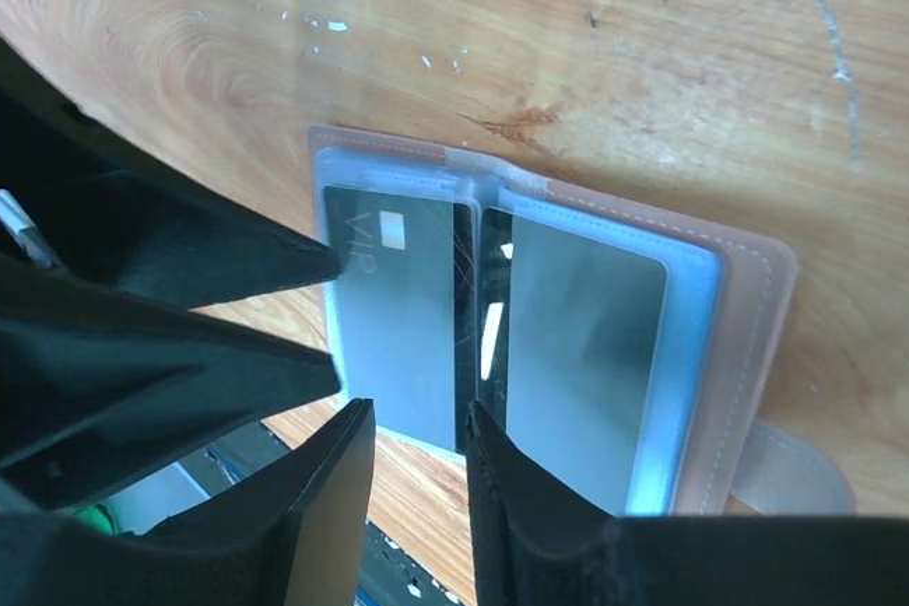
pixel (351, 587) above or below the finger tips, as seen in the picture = below
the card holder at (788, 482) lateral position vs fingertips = 9.0 cm right
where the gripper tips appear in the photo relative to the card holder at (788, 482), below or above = above
